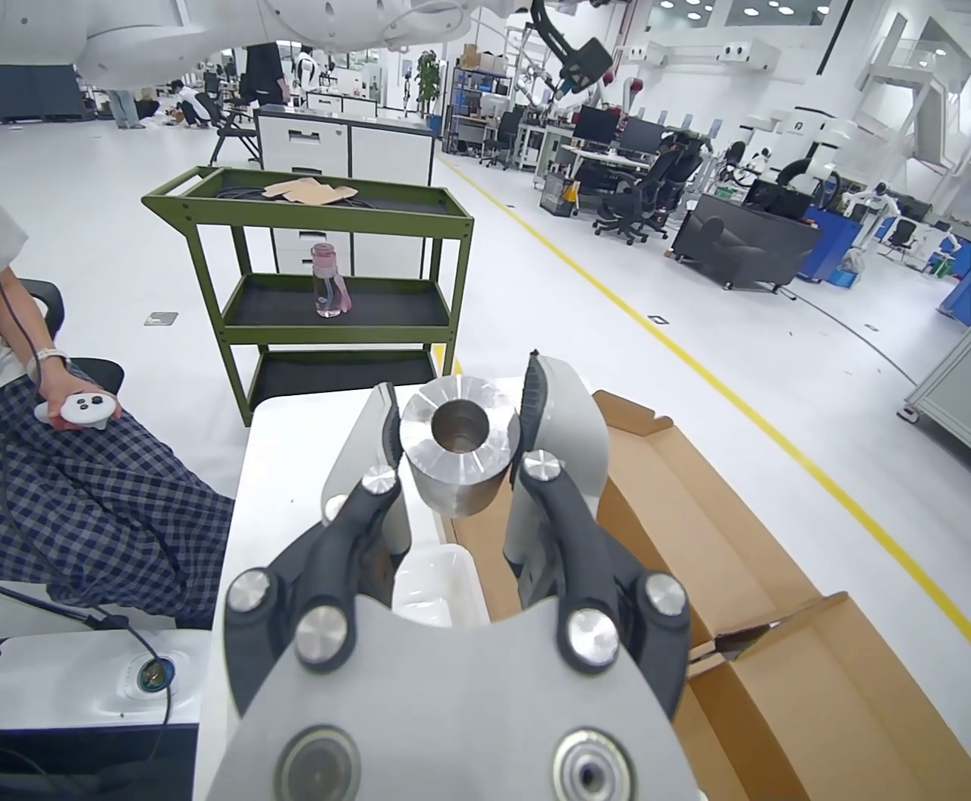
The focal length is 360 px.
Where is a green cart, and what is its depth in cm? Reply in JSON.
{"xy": [334, 335], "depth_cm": 100.6}
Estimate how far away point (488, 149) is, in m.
5.359
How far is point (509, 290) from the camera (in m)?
2.445
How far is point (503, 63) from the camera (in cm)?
474.9
